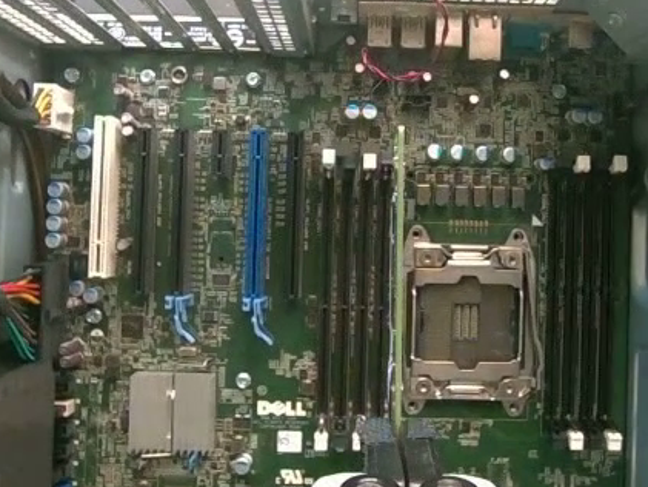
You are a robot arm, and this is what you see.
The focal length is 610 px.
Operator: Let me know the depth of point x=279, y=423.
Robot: Estimated at 338 millimeters.
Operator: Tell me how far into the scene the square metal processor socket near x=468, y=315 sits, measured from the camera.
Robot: The camera is 329 millimeters from the square metal processor socket near x=468, y=315.
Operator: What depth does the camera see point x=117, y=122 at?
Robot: The camera is 330 millimeters from point x=117, y=122.
